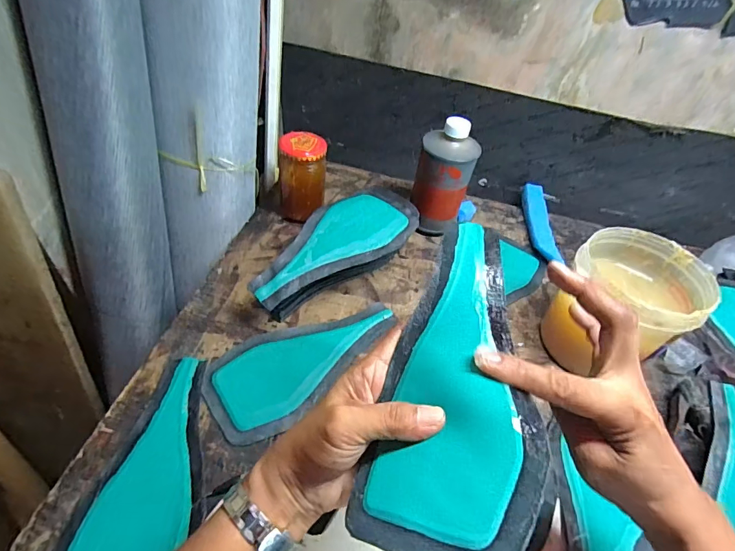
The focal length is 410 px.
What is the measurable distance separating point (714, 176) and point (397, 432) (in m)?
0.661

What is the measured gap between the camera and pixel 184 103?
462 millimetres

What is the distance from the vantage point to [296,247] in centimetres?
45.6

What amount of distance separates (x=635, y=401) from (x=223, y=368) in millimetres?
346

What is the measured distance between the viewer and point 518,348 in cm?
47.7

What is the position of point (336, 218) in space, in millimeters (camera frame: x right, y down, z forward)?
(-37, -66, 486)

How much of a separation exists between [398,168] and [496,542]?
61.7cm

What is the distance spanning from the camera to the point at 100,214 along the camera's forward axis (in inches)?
18.35

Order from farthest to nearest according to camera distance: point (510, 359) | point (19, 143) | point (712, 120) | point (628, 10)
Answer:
point (712, 120) > point (628, 10) > point (19, 143) > point (510, 359)

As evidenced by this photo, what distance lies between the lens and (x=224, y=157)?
49.6 cm

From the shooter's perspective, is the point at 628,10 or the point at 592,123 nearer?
the point at 628,10

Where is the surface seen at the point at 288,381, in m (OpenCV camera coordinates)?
(-0.077, 0.104, 0.403)

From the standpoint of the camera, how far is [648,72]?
1.783ft

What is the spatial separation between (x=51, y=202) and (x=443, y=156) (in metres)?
0.467

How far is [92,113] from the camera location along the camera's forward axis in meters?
0.414

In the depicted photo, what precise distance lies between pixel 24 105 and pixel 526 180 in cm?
66.4

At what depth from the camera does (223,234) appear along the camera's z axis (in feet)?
1.801

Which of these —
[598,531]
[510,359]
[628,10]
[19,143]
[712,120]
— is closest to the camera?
[510,359]

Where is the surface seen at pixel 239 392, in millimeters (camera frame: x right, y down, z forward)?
(-122, 112, 395)

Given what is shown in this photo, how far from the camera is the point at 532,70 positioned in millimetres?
577

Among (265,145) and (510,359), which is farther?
(265,145)

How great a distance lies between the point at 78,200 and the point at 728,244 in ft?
2.911

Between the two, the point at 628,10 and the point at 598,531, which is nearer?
the point at 598,531
